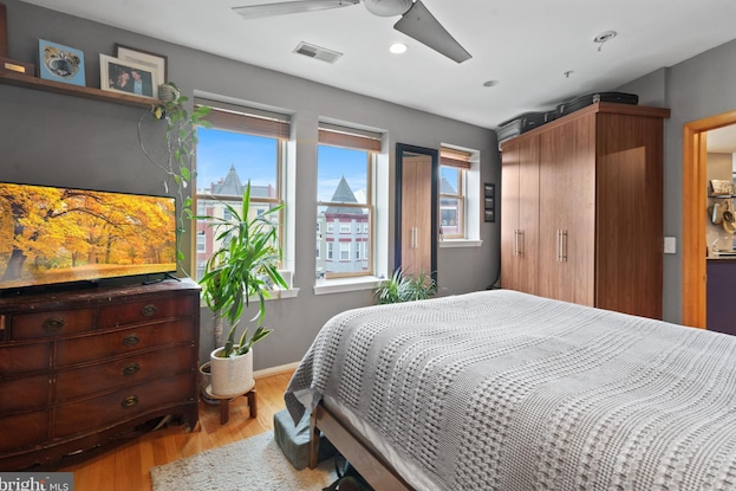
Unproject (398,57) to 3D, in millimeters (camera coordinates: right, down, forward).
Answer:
(237, -1441, 2635)

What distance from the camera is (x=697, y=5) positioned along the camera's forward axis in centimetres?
202

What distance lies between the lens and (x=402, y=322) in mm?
1541

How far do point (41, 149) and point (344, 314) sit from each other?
2.10 m

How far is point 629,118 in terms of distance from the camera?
281 cm

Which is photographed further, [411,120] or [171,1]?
[411,120]

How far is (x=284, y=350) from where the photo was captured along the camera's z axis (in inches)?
117

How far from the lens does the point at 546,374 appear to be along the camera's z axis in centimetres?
102

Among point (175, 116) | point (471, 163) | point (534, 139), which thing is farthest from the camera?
point (471, 163)

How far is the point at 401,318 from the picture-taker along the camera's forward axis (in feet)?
5.25

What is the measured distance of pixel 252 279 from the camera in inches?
92.1

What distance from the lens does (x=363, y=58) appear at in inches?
104

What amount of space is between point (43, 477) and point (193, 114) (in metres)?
2.22

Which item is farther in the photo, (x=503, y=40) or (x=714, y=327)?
(x=714, y=327)

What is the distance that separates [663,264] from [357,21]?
3.09 m

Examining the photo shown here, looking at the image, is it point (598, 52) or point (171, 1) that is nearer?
point (171, 1)

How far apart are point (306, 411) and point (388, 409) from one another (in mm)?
671

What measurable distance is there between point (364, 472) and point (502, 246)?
3.15m

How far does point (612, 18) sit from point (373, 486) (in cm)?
290

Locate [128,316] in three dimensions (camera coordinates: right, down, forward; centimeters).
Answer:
(-129, 38, 185)

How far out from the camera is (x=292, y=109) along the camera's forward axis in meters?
2.97

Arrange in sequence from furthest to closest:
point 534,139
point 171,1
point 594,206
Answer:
point 534,139, point 594,206, point 171,1

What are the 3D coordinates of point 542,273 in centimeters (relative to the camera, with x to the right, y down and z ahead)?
(172, 28, 337)
